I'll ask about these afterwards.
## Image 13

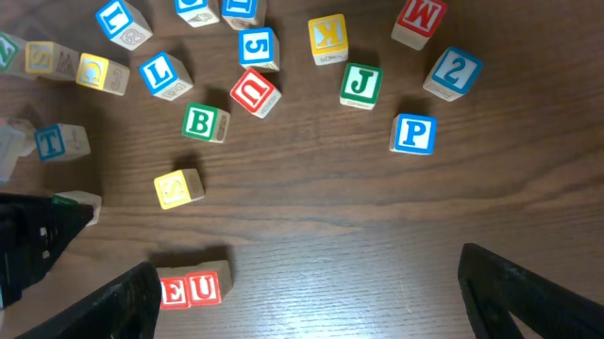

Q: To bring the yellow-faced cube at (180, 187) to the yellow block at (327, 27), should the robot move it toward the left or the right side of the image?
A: Right.
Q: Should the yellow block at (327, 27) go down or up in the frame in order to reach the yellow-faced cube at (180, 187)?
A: Down.
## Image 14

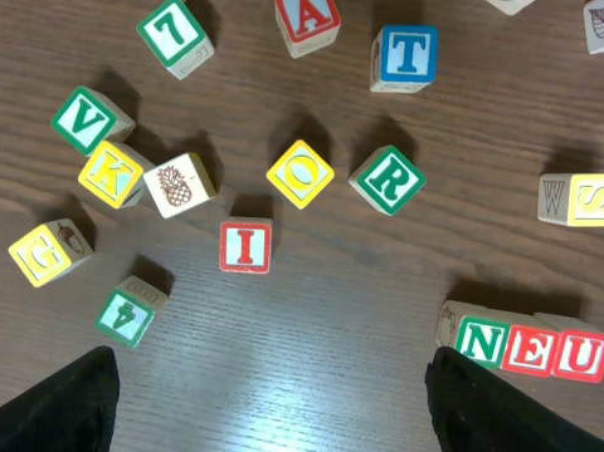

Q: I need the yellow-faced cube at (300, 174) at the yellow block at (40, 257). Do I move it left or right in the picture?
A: Left.
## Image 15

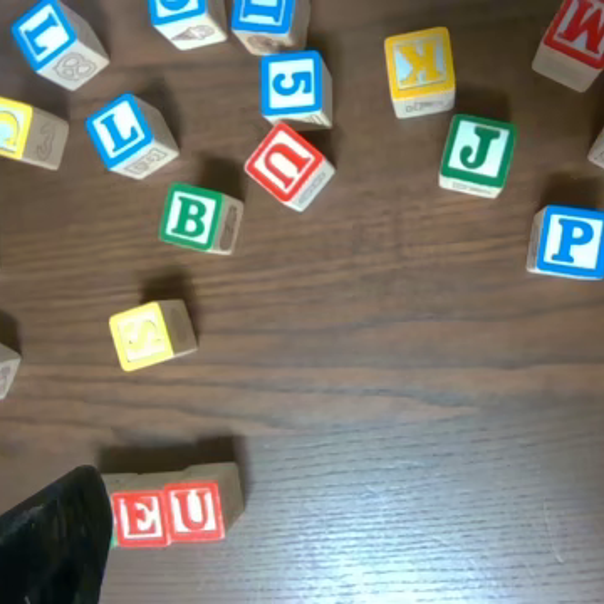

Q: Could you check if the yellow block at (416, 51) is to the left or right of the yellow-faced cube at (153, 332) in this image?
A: Right.
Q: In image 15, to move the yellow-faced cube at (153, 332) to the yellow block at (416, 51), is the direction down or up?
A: Up.
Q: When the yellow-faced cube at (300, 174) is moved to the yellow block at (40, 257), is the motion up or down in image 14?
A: Down.
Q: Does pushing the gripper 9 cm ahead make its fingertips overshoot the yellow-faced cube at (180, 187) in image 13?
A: No.
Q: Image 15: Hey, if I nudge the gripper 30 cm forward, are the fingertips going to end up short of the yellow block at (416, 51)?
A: No.
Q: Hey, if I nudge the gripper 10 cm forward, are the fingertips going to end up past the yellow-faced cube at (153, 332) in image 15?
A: No.
